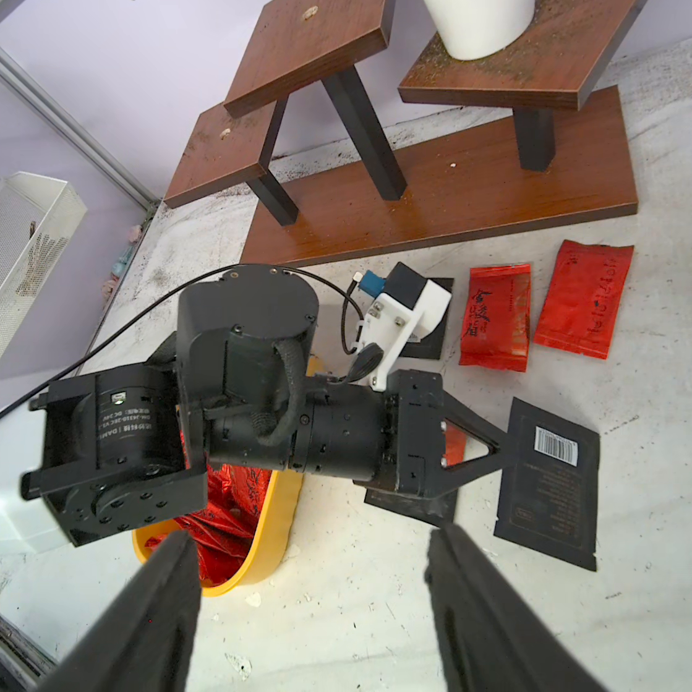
Operator: How much approach distance remains between the fingertips and the stepped wooden stand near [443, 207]? Don't use digits.
Robot: Forty-one centimetres.
Operator: gripper to the stepped wooden stand: go left or go right?
Robot: Right.
Operator: How far left or right of the fingertips is the barcode label? Don't use digits.
Robot: Right by nineteen centimetres.
Operator: Determine if the end effector, advanced 40 centimetres along its pointing direction, would still be short of the barcode label. Reply YES or NO.
Robot: NO.
